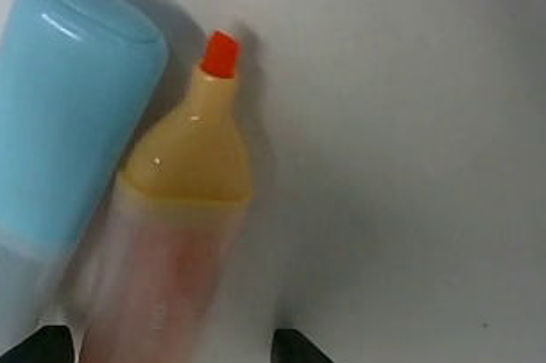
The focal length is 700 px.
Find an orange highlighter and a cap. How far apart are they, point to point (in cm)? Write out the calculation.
Orange highlighter: at (181, 195), depth: about 12.0 cm
Cap: at (81, 59), depth: about 10.7 cm
Offset in the image plane: about 2.5 cm
Depth offset = 12.0 - 10.7 = 1.3 cm
Straight-line distance = sqrt(offset in the image plane^2 + depth offset^2) = sqrt(2.5^2 + 1.3^2) = 2.8 cm
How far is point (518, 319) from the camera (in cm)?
13.9
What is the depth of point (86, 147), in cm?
11.5
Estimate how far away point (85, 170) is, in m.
0.118
